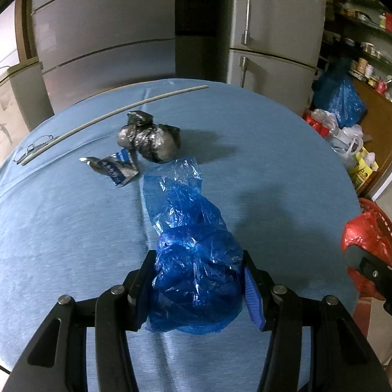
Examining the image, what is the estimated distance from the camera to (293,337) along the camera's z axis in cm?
4.3

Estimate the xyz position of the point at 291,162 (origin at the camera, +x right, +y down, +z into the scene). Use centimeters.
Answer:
(16.3, -5.9, 28.3)

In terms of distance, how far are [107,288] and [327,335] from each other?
185mm

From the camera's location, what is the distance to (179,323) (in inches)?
3.11

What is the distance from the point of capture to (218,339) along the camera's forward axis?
12.9 centimetres

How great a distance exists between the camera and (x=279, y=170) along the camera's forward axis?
26.7 centimetres

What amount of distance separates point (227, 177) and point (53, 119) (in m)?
0.592

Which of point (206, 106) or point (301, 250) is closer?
point (301, 250)

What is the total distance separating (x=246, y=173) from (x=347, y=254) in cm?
17.7

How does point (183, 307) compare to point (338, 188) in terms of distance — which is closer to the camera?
point (183, 307)

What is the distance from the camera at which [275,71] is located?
2.240 feet

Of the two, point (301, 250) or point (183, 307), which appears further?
point (301, 250)

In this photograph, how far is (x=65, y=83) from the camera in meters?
0.518

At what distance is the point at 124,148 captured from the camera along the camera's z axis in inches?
11.41

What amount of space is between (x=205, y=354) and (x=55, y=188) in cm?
30.8

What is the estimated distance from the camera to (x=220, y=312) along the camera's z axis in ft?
0.274

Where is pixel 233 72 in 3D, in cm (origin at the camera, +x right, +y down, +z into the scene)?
(16.7, -55.5, 68.9)
